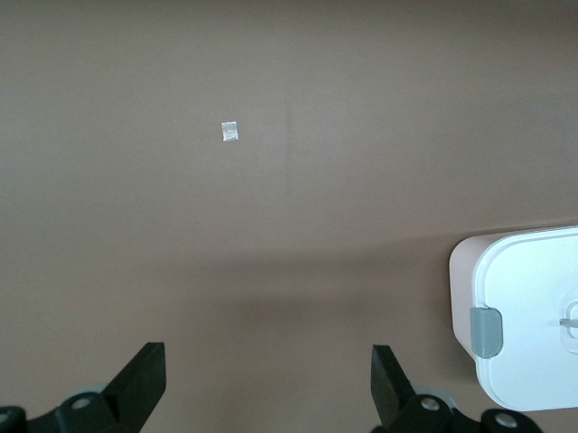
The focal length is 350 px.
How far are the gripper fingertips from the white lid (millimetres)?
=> 409 millimetres in a straight line.
